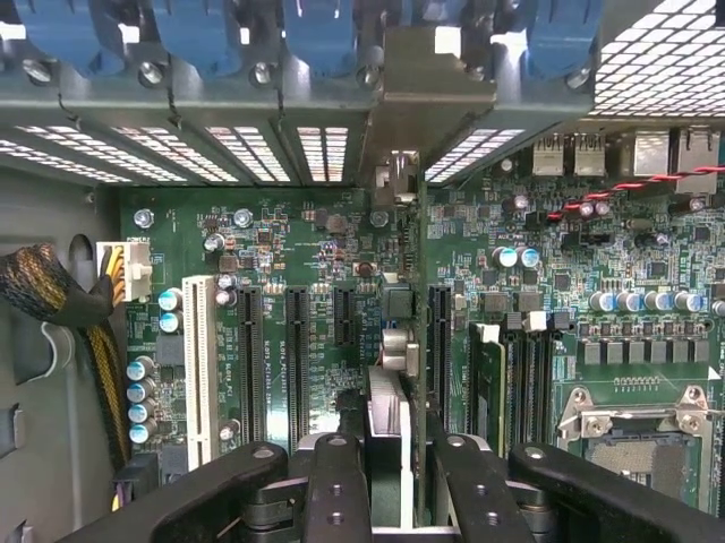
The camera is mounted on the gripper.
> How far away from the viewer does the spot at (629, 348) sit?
about 7.8 in
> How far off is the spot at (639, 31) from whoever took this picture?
about 3.9 in
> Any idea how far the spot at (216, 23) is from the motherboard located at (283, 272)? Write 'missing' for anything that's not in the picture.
about 5.1 in
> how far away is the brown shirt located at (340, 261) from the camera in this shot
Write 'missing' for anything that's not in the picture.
missing
